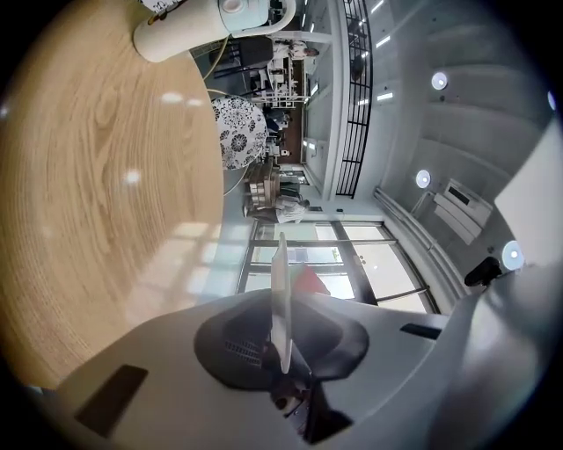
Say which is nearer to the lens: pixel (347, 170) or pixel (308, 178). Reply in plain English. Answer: Pixel (347, 170) sits closer.
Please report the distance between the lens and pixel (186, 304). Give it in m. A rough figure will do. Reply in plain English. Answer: Roughly 0.2m from the viewpoint.
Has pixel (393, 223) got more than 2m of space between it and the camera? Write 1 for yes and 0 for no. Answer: 1
